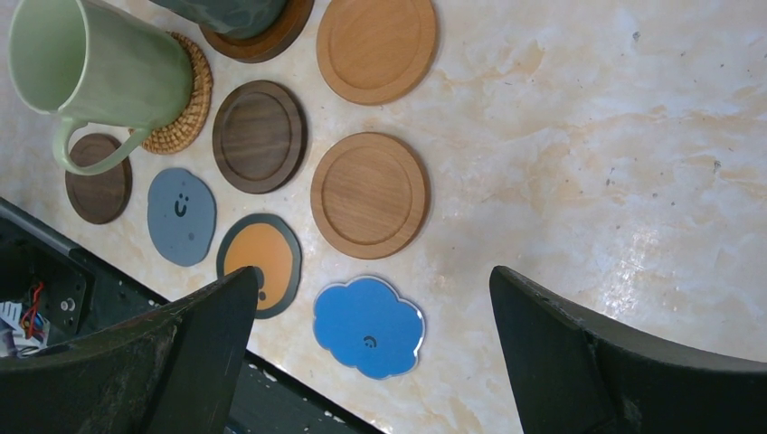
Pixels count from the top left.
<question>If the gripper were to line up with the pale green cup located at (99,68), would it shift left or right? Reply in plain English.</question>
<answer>Aligning the TCP with the pale green cup located at (99,68) requires a shift to the left.</answer>
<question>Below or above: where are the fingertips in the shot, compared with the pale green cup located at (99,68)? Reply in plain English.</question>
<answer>In the shot, the fingertips are below the pale green cup located at (99,68).</answer>
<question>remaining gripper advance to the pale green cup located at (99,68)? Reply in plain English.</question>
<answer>The fingertips would draw even with the pale green cup located at (99,68) after a forward move of 6.3 in.</answer>
